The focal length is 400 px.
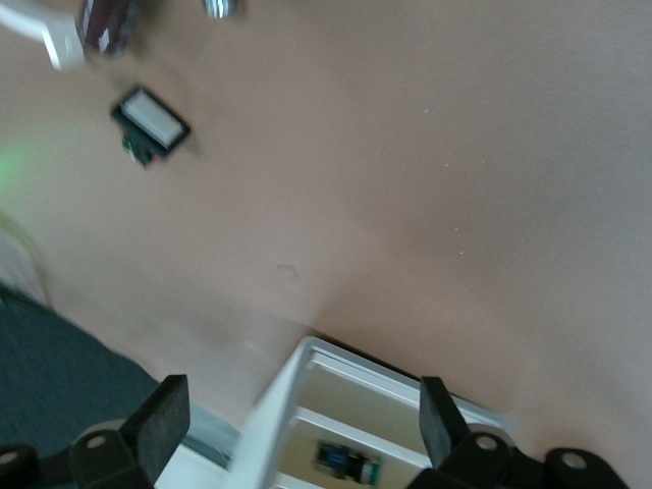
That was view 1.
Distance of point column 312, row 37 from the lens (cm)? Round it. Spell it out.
twenty-four centimetres

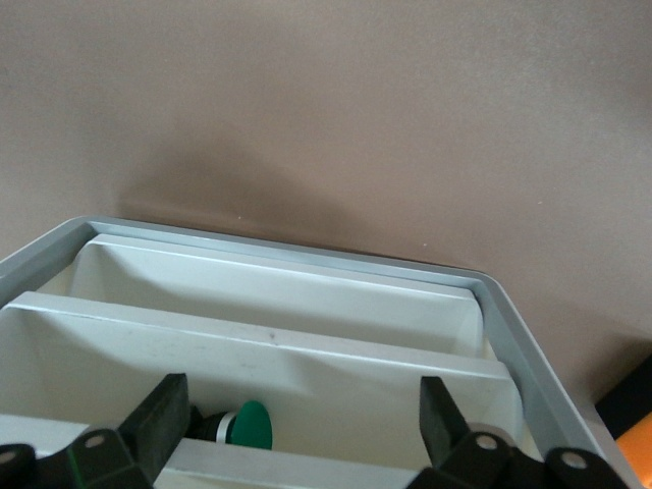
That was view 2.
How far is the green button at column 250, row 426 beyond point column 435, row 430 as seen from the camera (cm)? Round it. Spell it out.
eight centimetres

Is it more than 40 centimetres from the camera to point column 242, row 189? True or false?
false

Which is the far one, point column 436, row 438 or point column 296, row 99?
point column 296, row 99

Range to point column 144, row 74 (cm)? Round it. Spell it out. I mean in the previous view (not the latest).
twenty-nine centimetres

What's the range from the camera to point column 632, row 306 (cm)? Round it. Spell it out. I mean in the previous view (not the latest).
thirty-one centimetres

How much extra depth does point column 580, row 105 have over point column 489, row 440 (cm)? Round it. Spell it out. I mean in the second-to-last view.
twelve centimetres

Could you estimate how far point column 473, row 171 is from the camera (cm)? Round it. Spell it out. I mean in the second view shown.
twenty-four centimetres

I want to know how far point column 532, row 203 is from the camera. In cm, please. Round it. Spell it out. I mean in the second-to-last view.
twenty-eight centimetres

